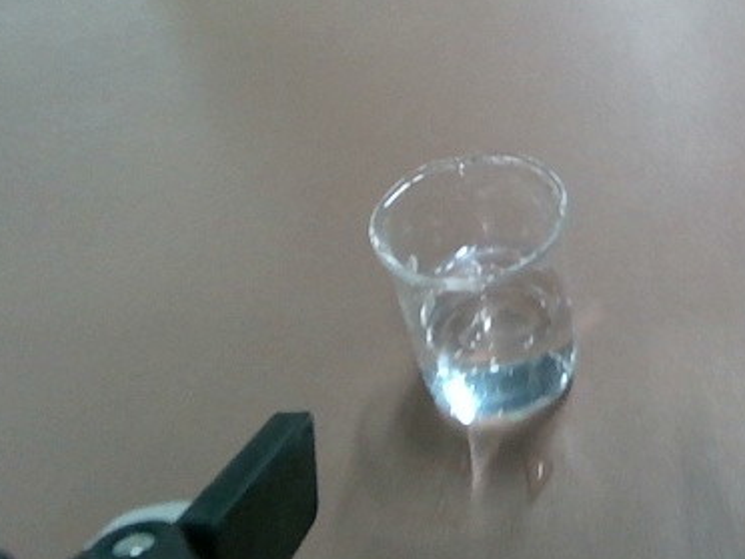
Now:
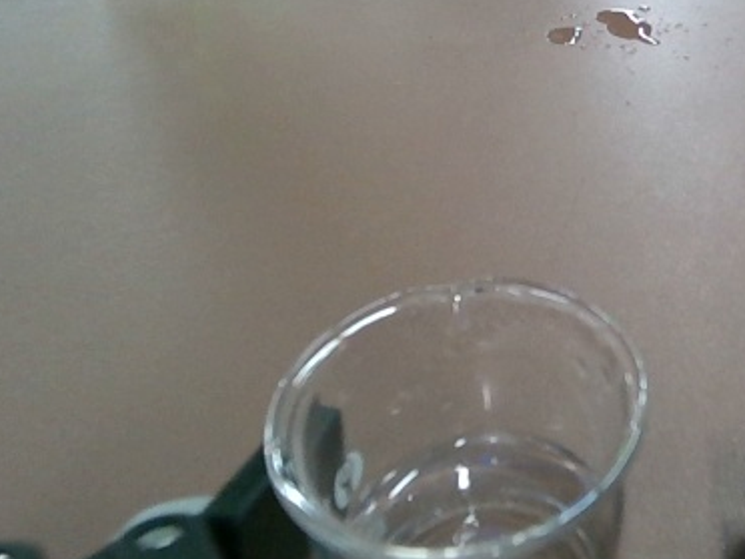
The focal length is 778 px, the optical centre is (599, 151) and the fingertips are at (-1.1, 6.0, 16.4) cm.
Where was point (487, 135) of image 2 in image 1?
[470, 47]
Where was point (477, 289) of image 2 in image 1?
[474, 166]
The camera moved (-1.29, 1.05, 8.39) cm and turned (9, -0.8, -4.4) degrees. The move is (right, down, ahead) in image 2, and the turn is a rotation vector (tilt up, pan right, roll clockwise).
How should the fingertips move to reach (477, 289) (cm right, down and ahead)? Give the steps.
Same point in image 1: (474, 166)
Lens distortion: small, but the point shifts too little to triangulate reliably
Estimated depth ≈ 19.4 cm
Right of the camera = (x - centre x) × depth / focal length = (477 - 599) × 19.4 / 778 = -3.0 cm
Down from the camera = (y - centre y) × depth / focal length = (289 - 151) × 19.4 / 778 = 3.4 cm
From the fingertips = (right, down, depth) - fingertips = (-3.0, 3.4, 19.4) - (-1.1, 6.0, 16.4) = (-1.9, -2.6, 3.0) cm
Would closing now pinch that exact spot? no
